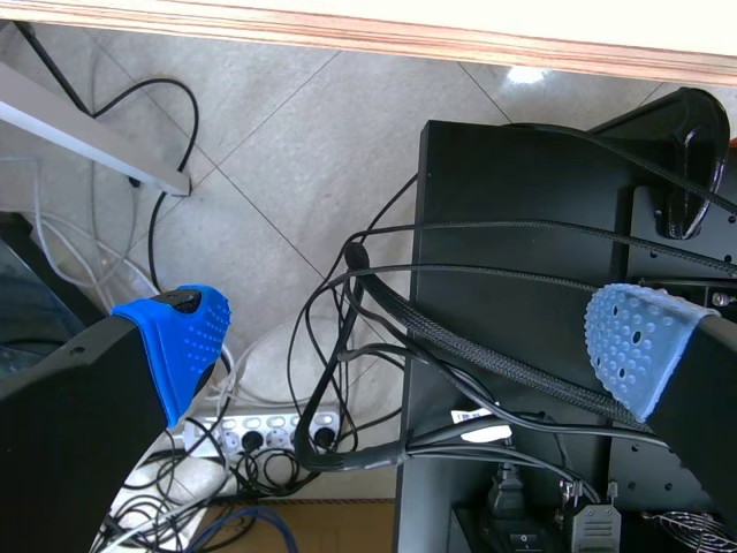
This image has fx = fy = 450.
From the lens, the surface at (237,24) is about 4.3 inches away.
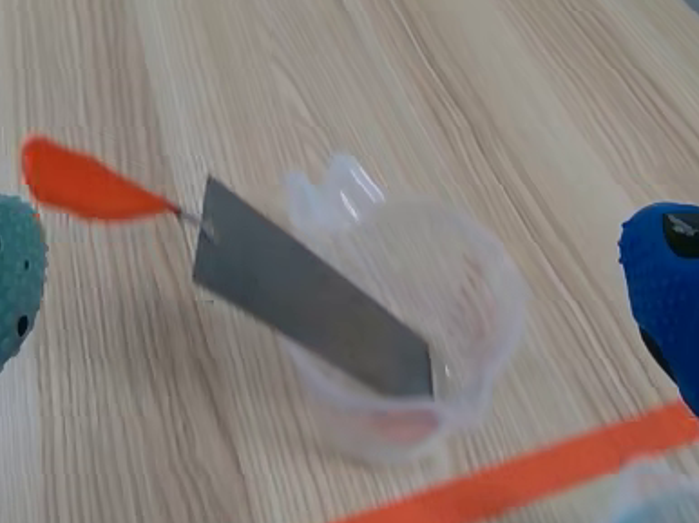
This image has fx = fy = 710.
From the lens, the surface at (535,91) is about 17.7 inches away.
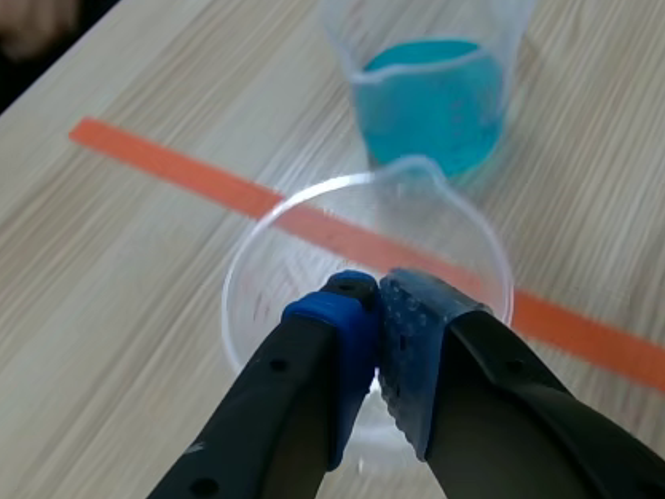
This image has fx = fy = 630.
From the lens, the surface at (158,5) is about 18.2 inches away.
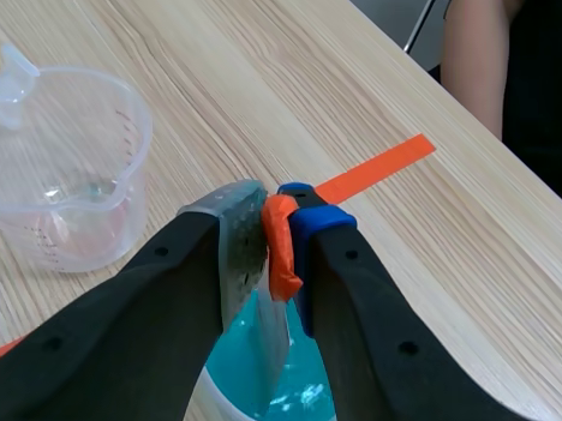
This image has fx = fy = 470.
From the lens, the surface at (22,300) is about 10.8 inches away.
